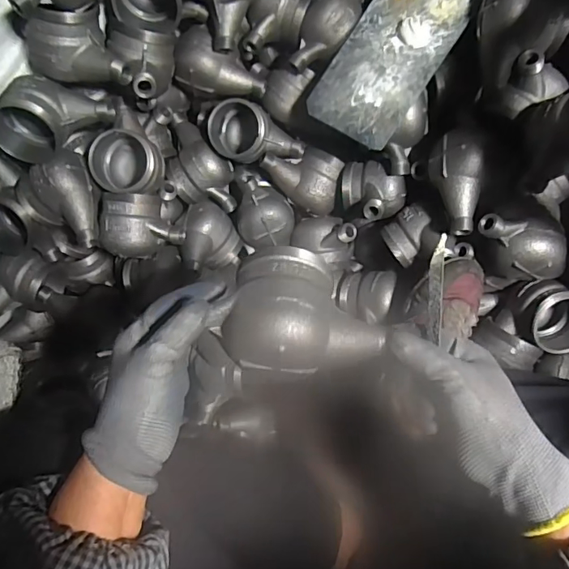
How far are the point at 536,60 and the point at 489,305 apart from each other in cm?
29.7

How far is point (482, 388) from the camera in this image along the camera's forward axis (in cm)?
31.4

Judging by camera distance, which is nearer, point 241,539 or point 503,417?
point 503,417

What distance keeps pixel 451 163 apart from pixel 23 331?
625 millimetres

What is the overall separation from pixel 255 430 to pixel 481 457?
41.1cm

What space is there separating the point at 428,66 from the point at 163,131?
36.0 cm

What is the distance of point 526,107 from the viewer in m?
0.534

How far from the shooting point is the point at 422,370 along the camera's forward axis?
0.333 m

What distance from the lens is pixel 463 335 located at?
1.771 feet

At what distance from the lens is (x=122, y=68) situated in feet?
1.709

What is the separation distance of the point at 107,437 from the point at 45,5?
0.444 meters

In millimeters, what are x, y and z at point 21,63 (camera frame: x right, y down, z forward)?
(-315, -265, 570)

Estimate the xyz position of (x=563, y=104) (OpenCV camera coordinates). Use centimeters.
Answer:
(28.1, -18.0, 47.8)

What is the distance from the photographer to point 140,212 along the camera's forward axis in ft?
1.997

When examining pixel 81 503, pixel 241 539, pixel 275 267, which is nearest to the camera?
pixel 81 503

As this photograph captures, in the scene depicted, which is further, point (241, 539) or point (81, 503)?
point (241, 539)

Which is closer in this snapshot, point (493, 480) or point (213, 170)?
point (493, 480)

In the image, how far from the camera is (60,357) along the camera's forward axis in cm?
64.1

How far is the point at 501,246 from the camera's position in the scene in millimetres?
543

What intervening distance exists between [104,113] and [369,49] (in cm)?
32.2

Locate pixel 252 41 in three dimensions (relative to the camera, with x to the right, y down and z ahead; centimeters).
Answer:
(-4.0, -30.6, 60.0)

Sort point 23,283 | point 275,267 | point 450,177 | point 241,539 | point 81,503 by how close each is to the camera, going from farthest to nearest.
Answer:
point 23,283 → point 450,177 → point 241,539 → point 275,267 → point 81,503

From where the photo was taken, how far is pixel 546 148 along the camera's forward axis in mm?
488
